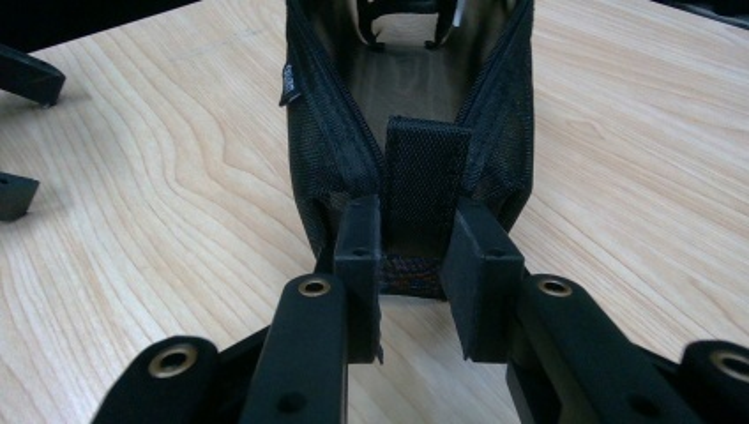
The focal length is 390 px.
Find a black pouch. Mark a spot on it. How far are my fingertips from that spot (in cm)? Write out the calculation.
Where the fingertips would meet: pixel (404, 234), depth ≈ 11.2 cm
Black pouch: pixel (433, 138), depth ≈ 8.7 cm
Forward = object depth − fingertip depth = 8.7 − 11.2 = -2.5 cm
Right of the fingertips ≈ 0.5 cm
Down from the fingertips ≈ -2.3 cm
Distance = √(forward² + right² + down²) = √((-2.5)² + 0.5² + (-2.3)²) = 3.4 cm
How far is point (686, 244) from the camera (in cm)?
16.4
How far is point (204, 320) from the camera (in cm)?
14.4
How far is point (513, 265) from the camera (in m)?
0.07
